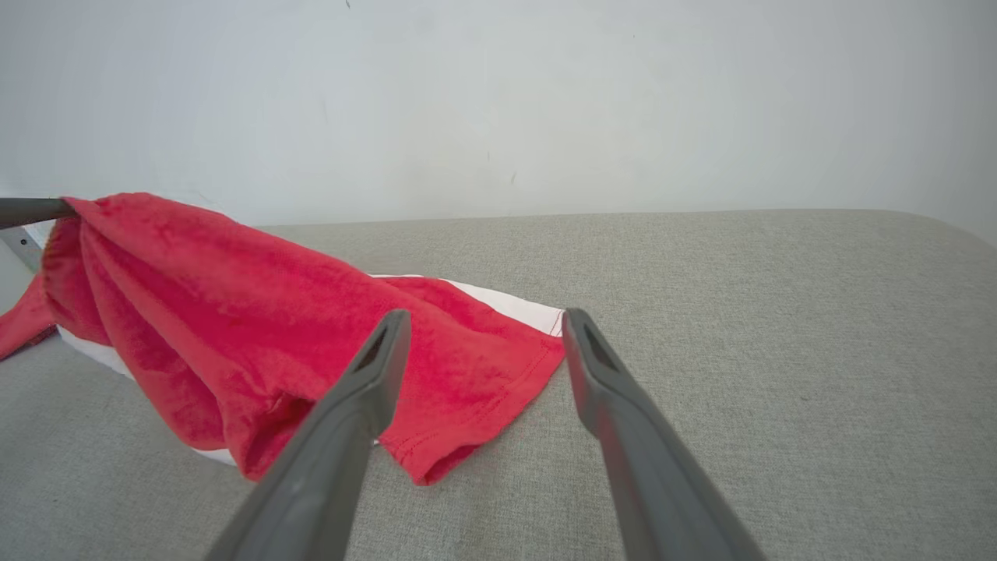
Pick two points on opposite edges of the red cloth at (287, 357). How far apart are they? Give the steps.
True size ≈ 12.9 cm
Endpoints: (251, 478), (319, 252)
Apparent size = √((319 − 251)² + (478 − 252)²) = 236 px
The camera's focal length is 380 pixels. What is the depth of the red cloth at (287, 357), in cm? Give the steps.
Depth = focal length × true size ÷ apparent size = 380 × 12.9 ÷ 236 = 20.8 cm
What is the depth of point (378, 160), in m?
0.575
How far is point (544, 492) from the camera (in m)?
0.187
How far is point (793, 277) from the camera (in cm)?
28.6
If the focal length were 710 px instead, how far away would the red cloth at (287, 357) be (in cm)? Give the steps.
Depth = focal length × true size ÷ apparent size = 710 × 12.9 ÷ 236 = 38.8 cm
